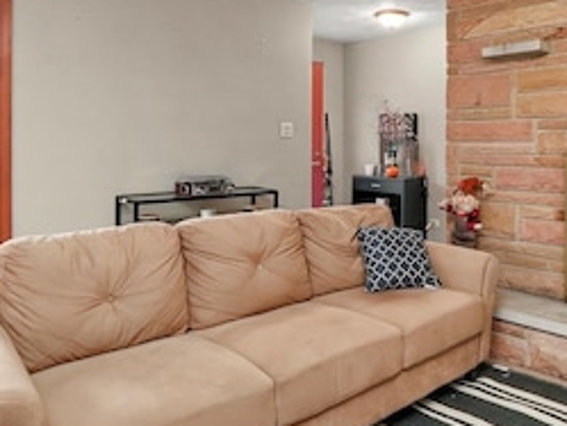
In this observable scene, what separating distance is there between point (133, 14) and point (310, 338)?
2.97 meters

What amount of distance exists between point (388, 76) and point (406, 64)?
12.4 inches

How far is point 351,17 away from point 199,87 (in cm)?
203

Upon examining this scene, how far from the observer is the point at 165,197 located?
14.2 ft

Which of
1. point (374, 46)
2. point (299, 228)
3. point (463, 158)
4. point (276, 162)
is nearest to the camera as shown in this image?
point (299, 228)

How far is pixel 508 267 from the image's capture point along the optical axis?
3260 millimetres

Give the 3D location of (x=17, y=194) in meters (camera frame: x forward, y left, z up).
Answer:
(3.90, 1.63, 0.16)

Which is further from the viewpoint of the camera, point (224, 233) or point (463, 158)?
point (463, 158)

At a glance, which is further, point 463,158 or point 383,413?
point 463,158

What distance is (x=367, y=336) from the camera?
2.26 meters

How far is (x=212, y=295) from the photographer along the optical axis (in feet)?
8.31

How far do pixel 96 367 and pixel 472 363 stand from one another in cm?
172

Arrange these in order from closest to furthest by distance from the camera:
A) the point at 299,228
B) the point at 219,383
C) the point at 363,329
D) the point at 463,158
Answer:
the point at 219,383
the point at 363,329
the point at 299,228
the point at 463,158

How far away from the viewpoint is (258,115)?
4916 millimetres

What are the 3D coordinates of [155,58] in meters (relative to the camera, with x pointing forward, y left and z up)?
(4.28, 0.91, 1.20)

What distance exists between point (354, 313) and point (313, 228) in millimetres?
569

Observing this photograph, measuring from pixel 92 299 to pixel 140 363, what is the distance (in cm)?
35

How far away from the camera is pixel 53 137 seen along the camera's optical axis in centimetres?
397

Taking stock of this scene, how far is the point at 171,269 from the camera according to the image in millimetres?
2456

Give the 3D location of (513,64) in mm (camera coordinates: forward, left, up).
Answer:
(3106, -1423, 913)

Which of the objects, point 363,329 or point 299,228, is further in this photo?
point 299,228

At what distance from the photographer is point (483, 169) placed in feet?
11.1

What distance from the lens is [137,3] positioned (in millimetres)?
4155
